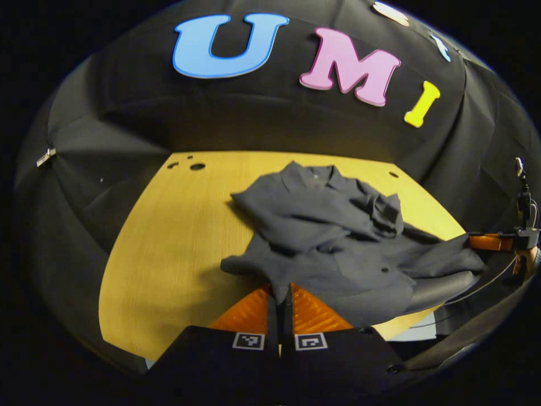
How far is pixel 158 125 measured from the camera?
457 millimetres

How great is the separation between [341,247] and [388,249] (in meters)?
0.124

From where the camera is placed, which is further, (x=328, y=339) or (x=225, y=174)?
(x=225, y=174)

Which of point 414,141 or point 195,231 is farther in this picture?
point 414,141

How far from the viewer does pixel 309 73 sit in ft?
1.248

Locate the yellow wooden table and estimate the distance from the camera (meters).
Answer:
(169, 248), 0.303 meters

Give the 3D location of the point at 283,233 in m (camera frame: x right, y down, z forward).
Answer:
(0.023, 0.062, 0.316)

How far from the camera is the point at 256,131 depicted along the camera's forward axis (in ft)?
1.854

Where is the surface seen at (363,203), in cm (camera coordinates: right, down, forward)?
(22.5, 0.0, 39.5)

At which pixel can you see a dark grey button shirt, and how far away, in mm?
[327,237], 305 mm

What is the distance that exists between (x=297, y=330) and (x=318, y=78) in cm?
59.9

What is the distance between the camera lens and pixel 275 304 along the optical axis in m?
0.107

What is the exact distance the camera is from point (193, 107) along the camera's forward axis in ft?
1.441

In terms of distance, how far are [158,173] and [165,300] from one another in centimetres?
47.0

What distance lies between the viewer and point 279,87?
1.369 ft

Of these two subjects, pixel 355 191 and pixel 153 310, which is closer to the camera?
pixel 153 310

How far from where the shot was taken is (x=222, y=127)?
20.96 inches

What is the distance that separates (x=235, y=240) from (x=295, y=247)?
121 millimetres

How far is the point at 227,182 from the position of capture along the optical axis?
0.508 meters
